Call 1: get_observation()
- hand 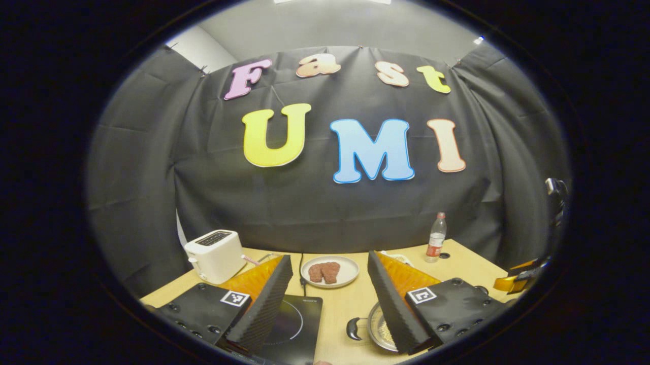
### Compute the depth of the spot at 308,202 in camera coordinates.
About 0.686 m.

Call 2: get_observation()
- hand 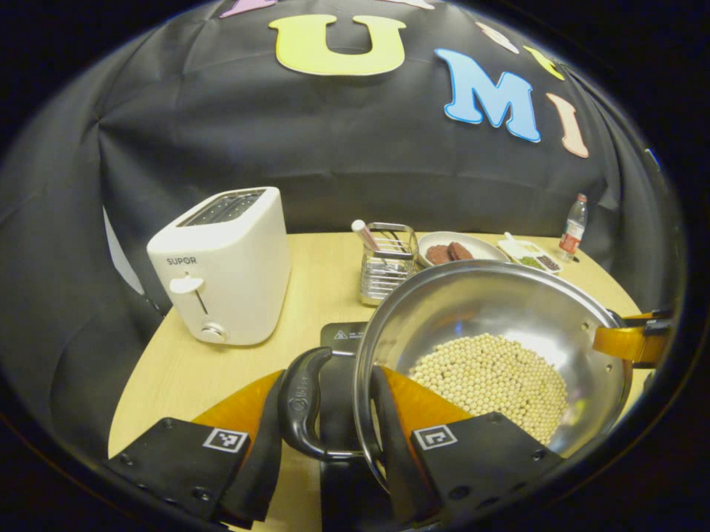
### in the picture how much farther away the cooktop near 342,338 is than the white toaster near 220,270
About 0.035 m.

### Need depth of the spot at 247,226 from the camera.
About 0.223 m.

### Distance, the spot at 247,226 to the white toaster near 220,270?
About 0.058 m.

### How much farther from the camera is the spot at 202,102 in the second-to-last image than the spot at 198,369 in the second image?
0.485 m.

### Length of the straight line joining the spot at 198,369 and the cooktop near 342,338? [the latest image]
About 0.200 m.

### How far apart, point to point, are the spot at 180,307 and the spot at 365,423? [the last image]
About 0.260 m.

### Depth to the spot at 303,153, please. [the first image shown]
About 0.687 m.

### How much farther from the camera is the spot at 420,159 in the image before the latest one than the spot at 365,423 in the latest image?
0.567 m.

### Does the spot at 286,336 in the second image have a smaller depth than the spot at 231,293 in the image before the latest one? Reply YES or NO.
NO.

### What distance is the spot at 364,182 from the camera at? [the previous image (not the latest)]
About 0.670 m.

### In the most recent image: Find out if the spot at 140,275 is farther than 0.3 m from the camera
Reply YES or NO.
YES.

